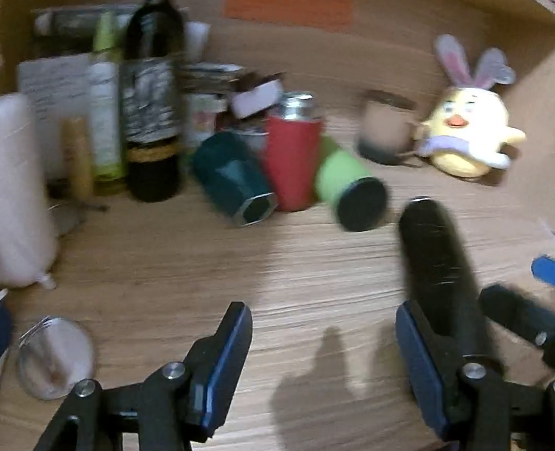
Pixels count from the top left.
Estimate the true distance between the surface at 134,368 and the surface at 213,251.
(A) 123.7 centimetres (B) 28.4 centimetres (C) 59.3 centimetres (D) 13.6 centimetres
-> D
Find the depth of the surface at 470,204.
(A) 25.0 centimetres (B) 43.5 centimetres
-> B
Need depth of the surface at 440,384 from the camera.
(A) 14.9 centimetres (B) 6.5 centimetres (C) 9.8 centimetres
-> B
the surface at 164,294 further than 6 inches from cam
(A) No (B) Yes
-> B
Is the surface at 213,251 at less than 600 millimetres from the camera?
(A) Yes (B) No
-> A
